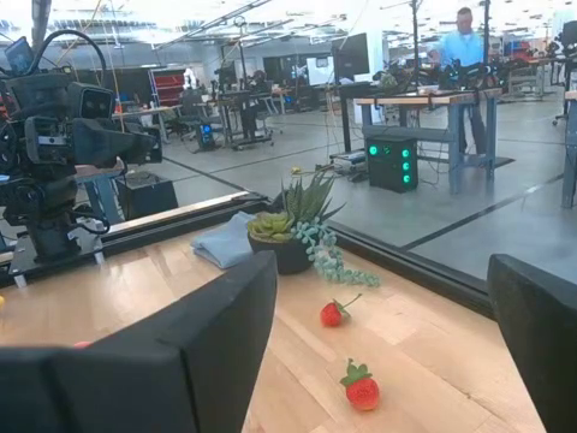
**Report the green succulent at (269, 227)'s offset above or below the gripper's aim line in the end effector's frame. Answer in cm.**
The gripper's vertical error to the green succulent at (269, 227), expressed in its own frame, is 14.2 cm down.

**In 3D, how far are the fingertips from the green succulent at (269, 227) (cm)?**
The green succulent at (269, 227) lies roughly 43.2 cm from the fingertips.

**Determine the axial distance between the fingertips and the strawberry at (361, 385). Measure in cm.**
The strawberry at (361, 385) lies ahead of the gripper tips, along the gripper axis, by 15.5 cm.

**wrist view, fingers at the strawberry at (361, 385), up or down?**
For the jaws to point directly at the strawberry at (361, 385), the camera frame direction is down.

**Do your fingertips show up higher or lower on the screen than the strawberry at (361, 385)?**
In the frame, the fingertips appear higher than the strawberry at (361, 385).

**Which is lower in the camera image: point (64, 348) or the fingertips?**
Point (64, 348) is lower in the camera image.

